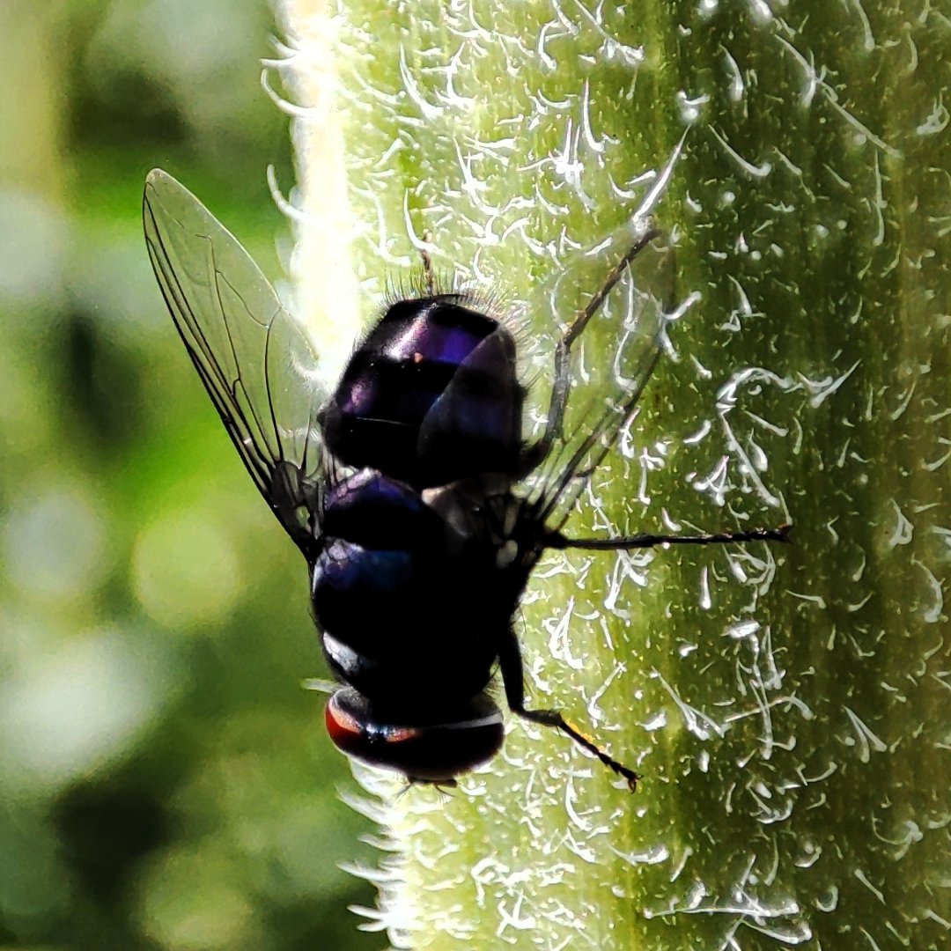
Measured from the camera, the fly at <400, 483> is 0.029 metres away.
